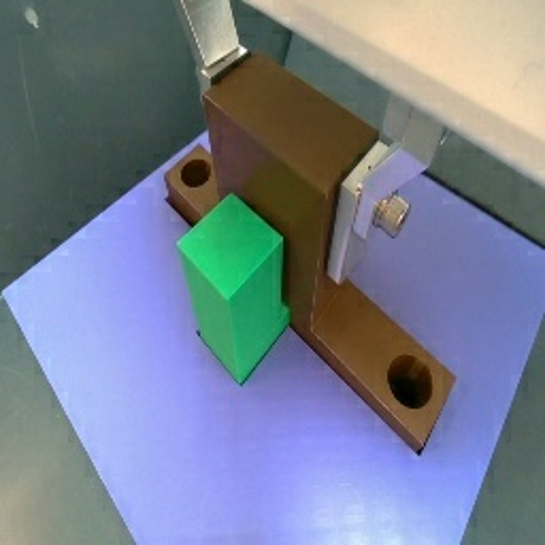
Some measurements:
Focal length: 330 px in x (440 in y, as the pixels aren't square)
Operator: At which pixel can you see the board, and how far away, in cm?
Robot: (128, 320), 17.7 cm
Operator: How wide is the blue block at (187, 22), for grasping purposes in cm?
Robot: no blue block in view
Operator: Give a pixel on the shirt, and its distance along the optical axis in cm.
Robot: not in this picture
